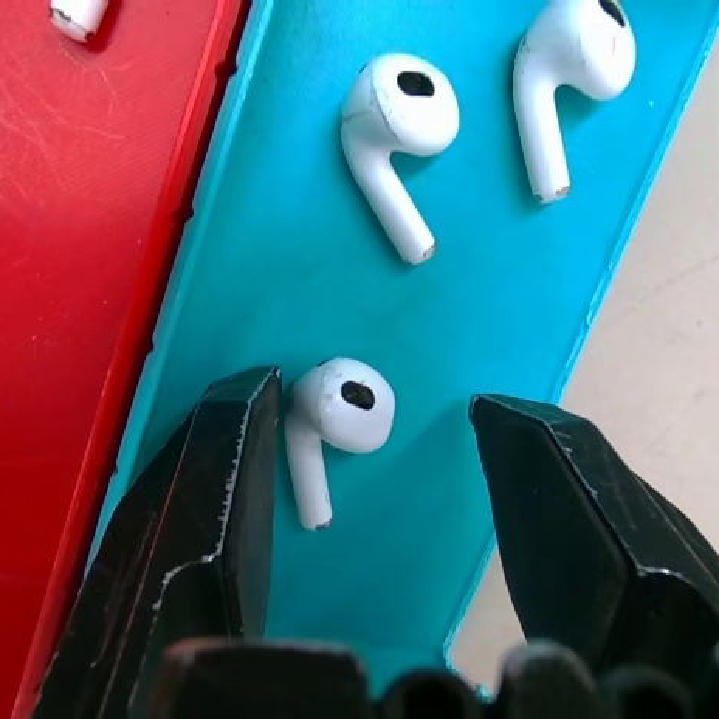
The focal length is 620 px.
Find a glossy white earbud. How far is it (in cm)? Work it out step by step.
Position in the image: (341, 406)
Endpoints: (292, 482), (371, 368)
Span in pixels = sqrt((371 - 292)^2 + (482 - 368)^2) = 139 px
Physical span ≈ 2.3 cm
Distance = focal length * physical span / span in pixels = 620 * 2.3 / 139 = 10.3 cm
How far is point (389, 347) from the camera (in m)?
0.10
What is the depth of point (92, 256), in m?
0.09
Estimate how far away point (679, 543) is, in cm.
6.3
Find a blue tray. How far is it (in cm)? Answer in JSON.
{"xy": [290, 279], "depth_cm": 9.6}
